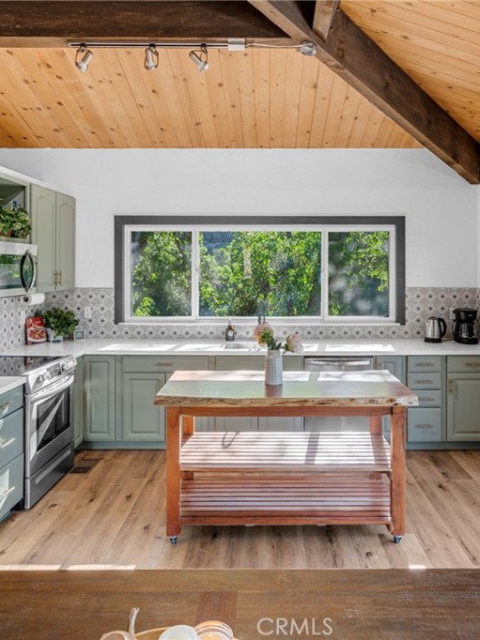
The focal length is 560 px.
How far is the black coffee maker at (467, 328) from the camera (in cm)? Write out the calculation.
Opposite edges: (466, 307), (466, 344)
Physical size ≈ 32.9 cm
Apparent size = 344 − 307 = 37 px
Distance = focal length × physical size / apparent size = 560 × 32.9 / 37 = 497.9 cm
